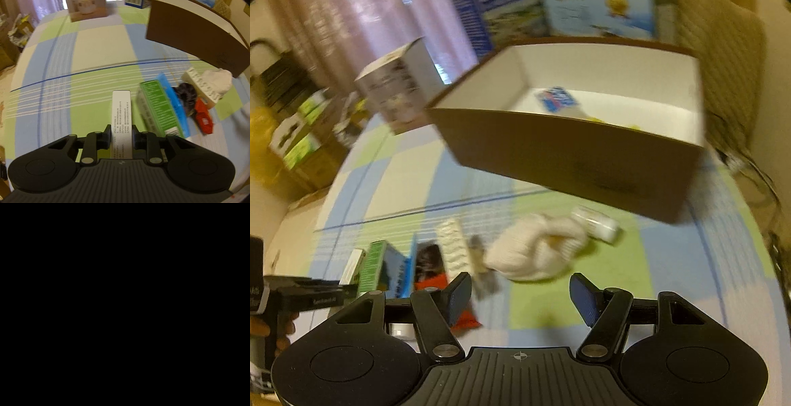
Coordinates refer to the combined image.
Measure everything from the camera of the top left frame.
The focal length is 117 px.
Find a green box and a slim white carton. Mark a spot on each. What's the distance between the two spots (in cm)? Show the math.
Green box: pixel (156, 107), depth ≈ 13.9 cm
Slim white carton: pixel (121, 109), depth ≈ 14.2 cm
Offset in the image plane ≈ 4.3 cm
Depth offset = 14.2 − 13.9 = 0.3 cm
Straight-line distance = √(offset in the image plane² + depth offset²) = √(4.3² + 0.3²) = 4.3 cm
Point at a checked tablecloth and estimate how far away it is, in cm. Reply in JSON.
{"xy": [97, 51], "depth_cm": 25.7}
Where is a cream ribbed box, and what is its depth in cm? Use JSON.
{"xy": [201, 87], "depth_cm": 17.3}
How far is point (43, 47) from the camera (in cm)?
26.9
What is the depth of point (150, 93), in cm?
14.8
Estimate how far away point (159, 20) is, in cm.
21.7
